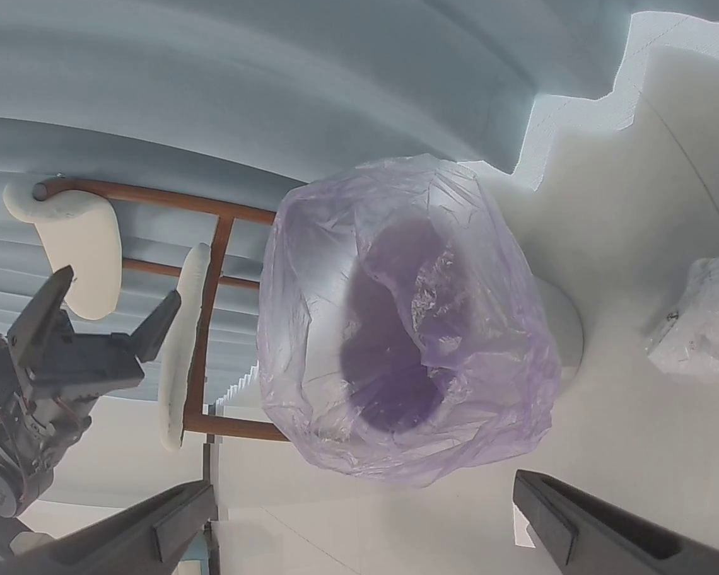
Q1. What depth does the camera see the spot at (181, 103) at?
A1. 403 mm.

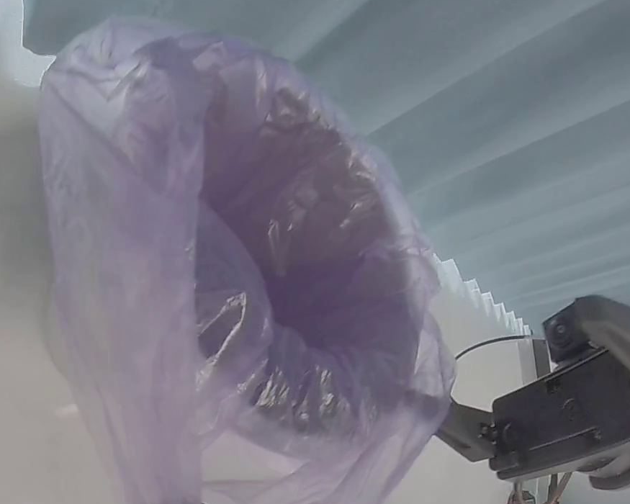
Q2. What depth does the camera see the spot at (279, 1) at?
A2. 362 mm.

